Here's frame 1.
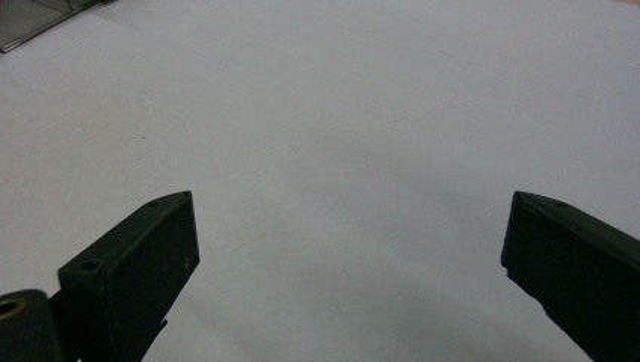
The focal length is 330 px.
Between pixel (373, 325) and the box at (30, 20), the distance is 34 centimeters.
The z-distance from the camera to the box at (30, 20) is 26 centimeters.
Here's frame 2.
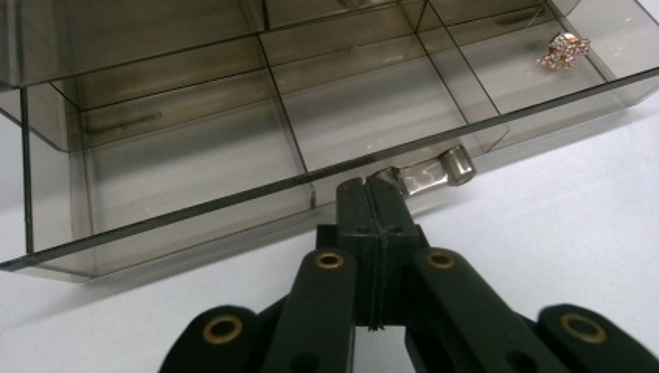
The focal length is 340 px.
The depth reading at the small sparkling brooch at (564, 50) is 15 centimeters.
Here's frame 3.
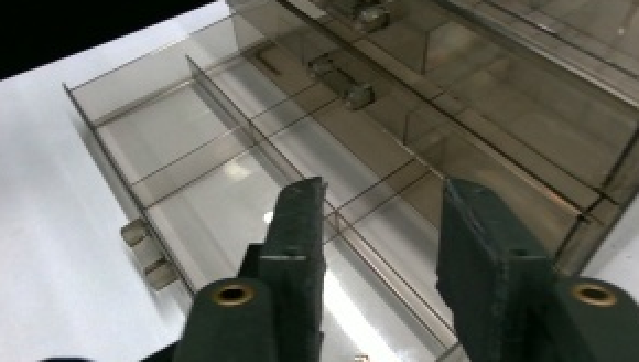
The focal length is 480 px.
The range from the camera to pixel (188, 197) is 24 centimeters.
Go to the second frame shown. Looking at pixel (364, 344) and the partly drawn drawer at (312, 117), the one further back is the partly drawn drawer at (312, 117).
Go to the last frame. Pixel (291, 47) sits 24 centimeters from the camera.
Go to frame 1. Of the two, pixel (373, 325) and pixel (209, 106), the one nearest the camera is pixel (373, 325).
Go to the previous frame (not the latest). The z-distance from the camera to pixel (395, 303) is 7 centimeters.
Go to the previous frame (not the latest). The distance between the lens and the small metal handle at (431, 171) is 10 centimeters.
